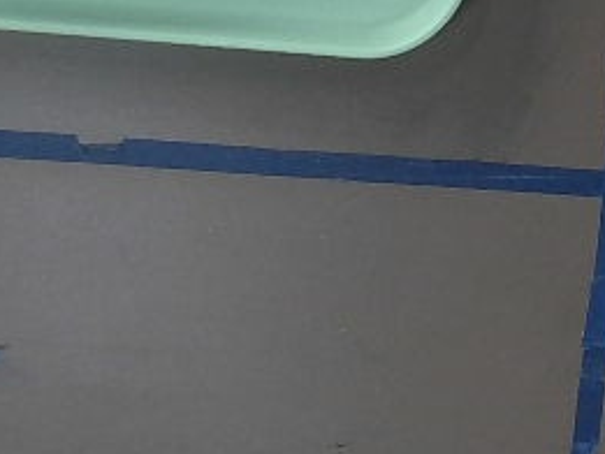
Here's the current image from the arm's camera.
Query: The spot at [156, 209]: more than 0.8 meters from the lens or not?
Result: Nope
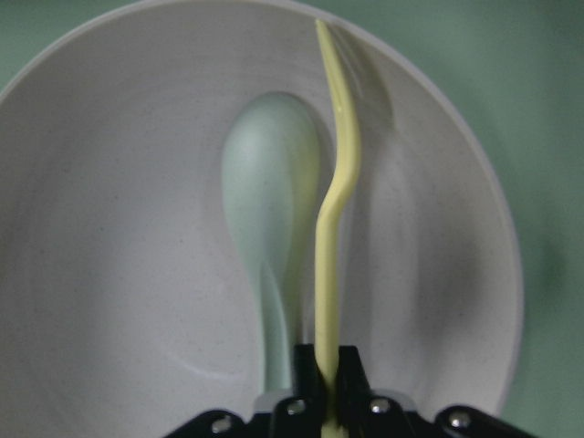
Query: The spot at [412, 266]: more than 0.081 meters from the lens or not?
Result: Yep
